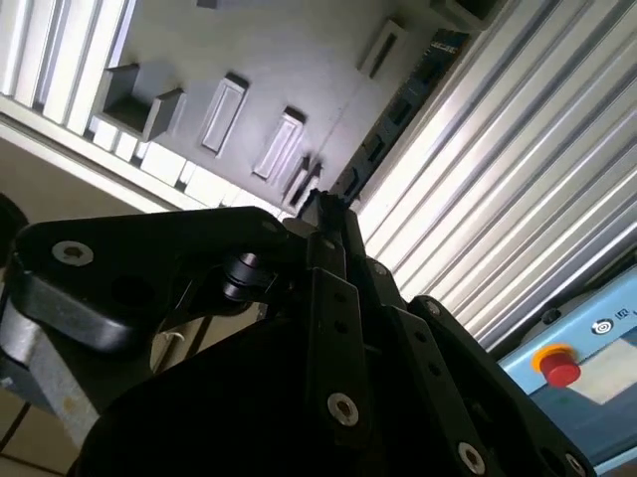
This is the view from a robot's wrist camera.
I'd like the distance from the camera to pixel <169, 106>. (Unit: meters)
0.272 meters, roughly.
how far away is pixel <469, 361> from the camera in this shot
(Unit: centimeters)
I'd say 9.6 centimeters.
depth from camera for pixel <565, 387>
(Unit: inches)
It's about 14.6 inches away.
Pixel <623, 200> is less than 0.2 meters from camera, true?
nope
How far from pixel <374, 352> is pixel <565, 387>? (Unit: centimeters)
Around 37.7 centimeters, point to point.
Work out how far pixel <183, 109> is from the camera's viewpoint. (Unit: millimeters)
I'd say 289 millimeters.
